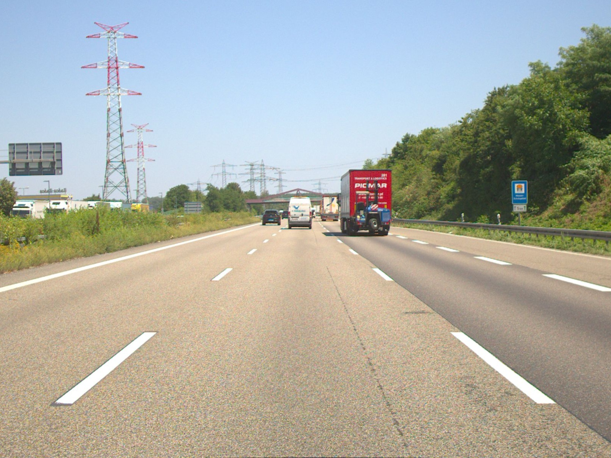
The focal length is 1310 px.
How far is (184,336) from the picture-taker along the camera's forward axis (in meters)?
15.6

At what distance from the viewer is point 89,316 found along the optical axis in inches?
718

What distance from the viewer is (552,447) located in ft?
27.8

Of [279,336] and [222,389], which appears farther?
[279,336]

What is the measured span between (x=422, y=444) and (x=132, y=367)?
15.7 feet

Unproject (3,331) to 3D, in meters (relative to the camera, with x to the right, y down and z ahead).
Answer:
(-3.74, 1.26, 16.21)

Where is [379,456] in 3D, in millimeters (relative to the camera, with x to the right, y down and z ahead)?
(459, 1410, 8147)

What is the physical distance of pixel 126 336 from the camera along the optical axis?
1557 cm

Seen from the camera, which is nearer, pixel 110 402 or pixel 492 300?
pixel 110 402

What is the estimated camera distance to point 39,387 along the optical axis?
1115 cm

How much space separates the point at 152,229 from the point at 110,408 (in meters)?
49.1

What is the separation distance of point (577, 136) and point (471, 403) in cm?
7138

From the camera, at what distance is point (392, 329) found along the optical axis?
16470 millimetres

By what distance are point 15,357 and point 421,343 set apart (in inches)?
178

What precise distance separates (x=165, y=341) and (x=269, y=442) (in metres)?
6.64

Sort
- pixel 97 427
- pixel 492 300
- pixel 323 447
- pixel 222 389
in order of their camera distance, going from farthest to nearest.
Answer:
pixel 492 300, pixel 222 389, pixel 97 427, pixel 323 447

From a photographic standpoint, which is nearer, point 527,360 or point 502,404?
point 502,404

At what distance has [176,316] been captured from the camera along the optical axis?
18393mm

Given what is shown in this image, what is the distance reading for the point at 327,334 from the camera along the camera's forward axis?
15.8m

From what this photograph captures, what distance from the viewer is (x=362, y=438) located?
8.72 m

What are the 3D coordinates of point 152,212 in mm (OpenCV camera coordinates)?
(-7795, -821, 66771)

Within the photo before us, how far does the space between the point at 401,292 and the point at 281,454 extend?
1563 cm

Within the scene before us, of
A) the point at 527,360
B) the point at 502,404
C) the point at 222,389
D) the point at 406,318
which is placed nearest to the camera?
the point at 502,404
